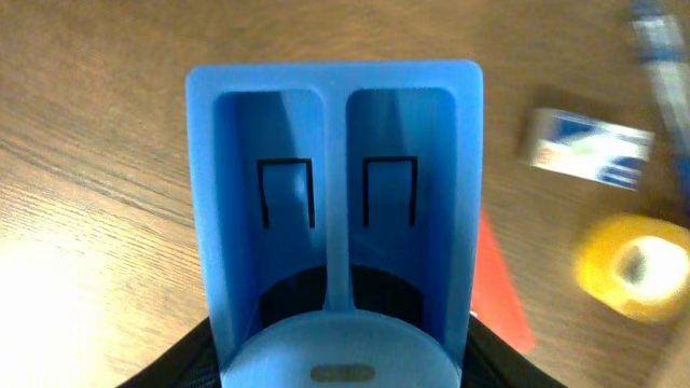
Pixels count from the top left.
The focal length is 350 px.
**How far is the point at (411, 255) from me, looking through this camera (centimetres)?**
8 centimetres

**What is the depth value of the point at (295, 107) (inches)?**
3 inches

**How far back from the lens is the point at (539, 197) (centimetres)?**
20 centimetres

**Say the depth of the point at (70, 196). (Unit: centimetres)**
18 centimetres

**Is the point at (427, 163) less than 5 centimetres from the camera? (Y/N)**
N

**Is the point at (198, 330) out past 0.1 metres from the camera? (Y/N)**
N

